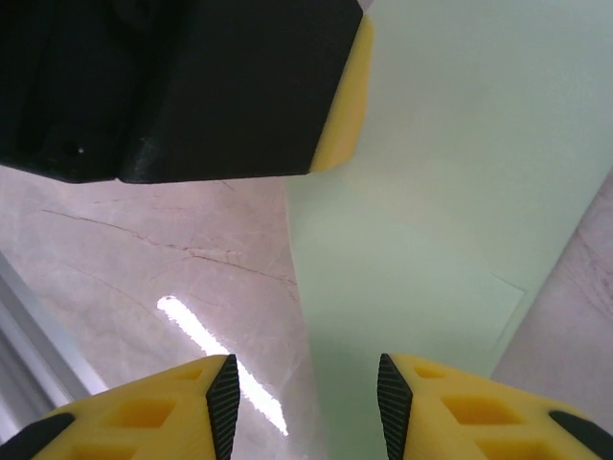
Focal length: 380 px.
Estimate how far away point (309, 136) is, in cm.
8.2
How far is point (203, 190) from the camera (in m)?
0.159
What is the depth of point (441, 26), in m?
0.137
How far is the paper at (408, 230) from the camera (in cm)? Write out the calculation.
True size ≈ 9.7 cm
Edges: (289, 230), (574, 230)
Size in pixels = 574 - 289 = 285 px
Distance = focal length * true size / size in pixels = 380 * 9.7 / 285 = 12.9 cm
